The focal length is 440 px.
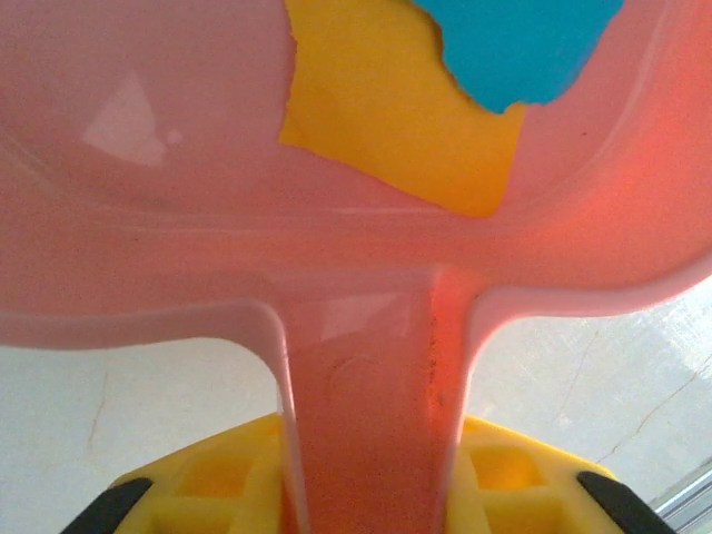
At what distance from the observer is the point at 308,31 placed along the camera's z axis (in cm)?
7.5

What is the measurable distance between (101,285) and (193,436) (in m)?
0.074

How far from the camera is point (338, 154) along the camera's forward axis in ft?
0.273

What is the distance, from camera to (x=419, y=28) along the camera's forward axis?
7.7cm

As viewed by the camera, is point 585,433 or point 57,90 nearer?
point 57,90

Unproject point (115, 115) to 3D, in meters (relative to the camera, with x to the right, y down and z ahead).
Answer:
(-0.042, -0.026, 0.075)

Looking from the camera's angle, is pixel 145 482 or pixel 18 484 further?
pixel 18 484

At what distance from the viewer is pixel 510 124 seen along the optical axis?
86mm

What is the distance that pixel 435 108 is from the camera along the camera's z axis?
0.083m

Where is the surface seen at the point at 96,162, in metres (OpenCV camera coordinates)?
(-0.046, -0.018, 0.077)

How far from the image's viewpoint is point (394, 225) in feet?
0.277

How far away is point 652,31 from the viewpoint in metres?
0.081

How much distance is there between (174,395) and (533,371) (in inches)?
4.34

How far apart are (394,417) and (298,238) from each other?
35 millimetres

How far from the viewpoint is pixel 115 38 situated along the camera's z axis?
0.071 m

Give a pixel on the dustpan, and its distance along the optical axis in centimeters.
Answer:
(167, 256), 7.1 centimeters

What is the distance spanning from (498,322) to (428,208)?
0.112 ft

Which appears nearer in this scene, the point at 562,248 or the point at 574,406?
the point at 562,248
